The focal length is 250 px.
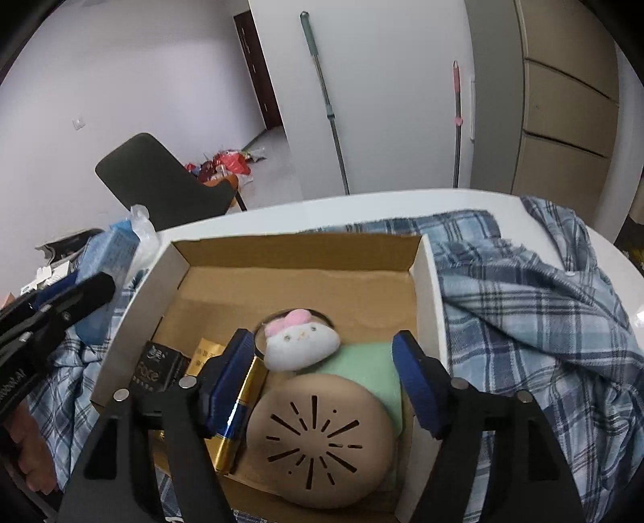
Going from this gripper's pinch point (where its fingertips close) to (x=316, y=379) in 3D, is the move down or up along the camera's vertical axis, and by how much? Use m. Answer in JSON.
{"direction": "down", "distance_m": 0.024}

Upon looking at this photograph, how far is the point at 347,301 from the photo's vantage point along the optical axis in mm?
185

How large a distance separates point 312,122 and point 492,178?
0.872m

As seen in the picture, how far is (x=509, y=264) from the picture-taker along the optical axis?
15.9 centimetres

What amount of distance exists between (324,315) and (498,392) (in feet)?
0.457

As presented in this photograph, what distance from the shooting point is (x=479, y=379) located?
12.6 centimetres

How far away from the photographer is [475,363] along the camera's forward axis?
13.4 centimetres

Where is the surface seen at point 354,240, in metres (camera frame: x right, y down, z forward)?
(0.024, -0.020, 0.180)

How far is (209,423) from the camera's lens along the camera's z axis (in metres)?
0.061

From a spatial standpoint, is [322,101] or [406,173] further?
[406,173]

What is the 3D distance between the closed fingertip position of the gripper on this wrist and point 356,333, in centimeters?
4.5

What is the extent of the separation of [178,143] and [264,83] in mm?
2075

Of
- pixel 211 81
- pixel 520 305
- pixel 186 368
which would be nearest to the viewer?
pixel 520 305

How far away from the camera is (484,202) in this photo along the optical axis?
0.822 feet

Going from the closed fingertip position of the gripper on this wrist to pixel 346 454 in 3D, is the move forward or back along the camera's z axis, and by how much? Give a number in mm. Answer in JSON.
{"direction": "back", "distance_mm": 32}

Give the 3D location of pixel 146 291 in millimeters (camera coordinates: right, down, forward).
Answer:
(-164, 22, 191)

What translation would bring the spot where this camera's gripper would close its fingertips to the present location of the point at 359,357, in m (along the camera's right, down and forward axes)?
(0.023, 0.020, 0.018)

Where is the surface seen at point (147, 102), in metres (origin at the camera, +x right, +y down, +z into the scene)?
(-1.474, -1.406, 1.340)

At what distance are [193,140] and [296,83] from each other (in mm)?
1694

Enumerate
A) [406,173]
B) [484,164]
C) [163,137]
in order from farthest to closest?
1. [163,137]
2. [406,173]
3. [484,164]

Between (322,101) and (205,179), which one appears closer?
(322,101)

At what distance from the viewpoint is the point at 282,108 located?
101.2cm

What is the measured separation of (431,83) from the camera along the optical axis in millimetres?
791

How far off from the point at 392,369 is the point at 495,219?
0.216 m

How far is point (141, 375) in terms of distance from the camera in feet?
0.477

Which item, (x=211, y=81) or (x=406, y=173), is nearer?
(x=406, y=173)

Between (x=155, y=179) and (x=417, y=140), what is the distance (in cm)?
114.4
